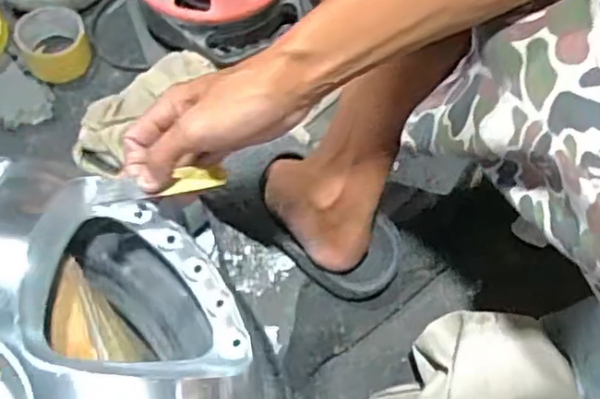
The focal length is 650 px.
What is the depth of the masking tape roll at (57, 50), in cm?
83.6
